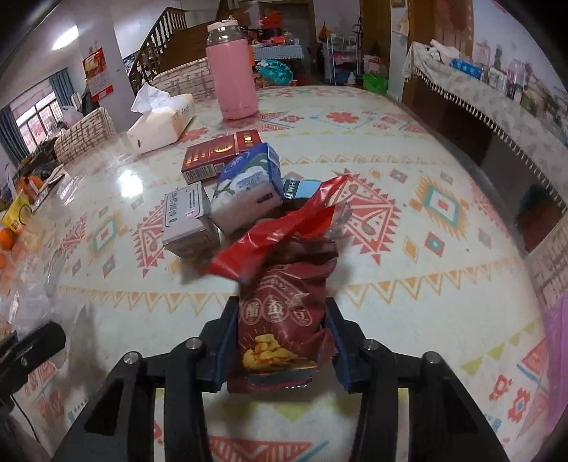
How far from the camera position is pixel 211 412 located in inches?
3.79

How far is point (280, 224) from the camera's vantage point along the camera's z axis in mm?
119

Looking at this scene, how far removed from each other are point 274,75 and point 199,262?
2.382 metres

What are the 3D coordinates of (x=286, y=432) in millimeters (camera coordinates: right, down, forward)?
(3, 103, 87)

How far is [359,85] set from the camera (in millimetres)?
2484

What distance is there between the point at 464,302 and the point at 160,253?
250mm

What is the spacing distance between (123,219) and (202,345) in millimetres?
216

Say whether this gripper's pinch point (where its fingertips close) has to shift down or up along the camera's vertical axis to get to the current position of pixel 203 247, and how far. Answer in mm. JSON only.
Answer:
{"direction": "up", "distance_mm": 34}

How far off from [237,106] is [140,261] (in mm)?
285

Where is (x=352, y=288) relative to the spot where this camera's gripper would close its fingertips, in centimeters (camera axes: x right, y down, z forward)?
(4.6, -0.8, 0.7)

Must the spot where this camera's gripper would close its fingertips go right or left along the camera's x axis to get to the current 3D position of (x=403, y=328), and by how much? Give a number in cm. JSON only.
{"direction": "right", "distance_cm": 7.7}

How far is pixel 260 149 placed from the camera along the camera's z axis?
0.552 ft

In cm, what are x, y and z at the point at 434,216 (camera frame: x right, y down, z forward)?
(14.2, -2.6, 16.3)

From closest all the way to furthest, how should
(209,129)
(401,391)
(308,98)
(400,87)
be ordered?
(401,391)
(209,129)
(308,98)
(400,87)

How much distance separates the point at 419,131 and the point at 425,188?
17.0 cm

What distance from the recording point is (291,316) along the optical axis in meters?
0.095

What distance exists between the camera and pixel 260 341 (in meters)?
0.091

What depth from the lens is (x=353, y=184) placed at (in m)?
0.196

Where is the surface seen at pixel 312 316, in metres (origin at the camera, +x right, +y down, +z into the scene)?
(0.016, 0.034, 0.099)

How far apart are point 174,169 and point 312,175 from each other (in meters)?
0.181

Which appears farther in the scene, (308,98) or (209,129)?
(308,98)

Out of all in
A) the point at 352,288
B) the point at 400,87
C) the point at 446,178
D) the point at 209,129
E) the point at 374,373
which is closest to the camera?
the point at 374,373

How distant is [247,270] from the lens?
10.8 centimetres

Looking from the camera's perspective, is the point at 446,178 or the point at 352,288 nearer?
the point at 352,288

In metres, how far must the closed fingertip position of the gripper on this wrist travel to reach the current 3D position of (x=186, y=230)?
0.078

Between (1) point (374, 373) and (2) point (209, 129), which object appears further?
(2) point (209, 129)

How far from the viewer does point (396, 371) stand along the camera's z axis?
59 millimetres
